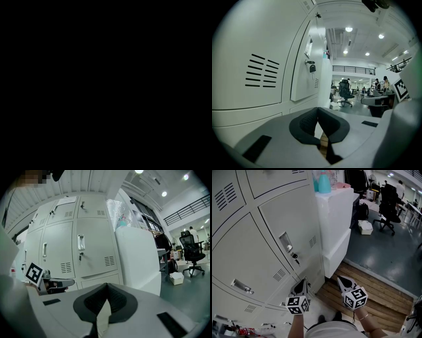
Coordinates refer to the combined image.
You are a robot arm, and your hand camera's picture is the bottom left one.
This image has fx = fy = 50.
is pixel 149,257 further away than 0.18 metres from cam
yes
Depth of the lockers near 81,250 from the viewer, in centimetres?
~33.8 centimetres
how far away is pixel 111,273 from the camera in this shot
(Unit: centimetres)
~36.1 centimetres
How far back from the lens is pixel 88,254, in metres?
~0.346 metres
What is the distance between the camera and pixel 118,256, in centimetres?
~39.3 centimetres
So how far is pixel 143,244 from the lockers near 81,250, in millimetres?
~525 millimetres
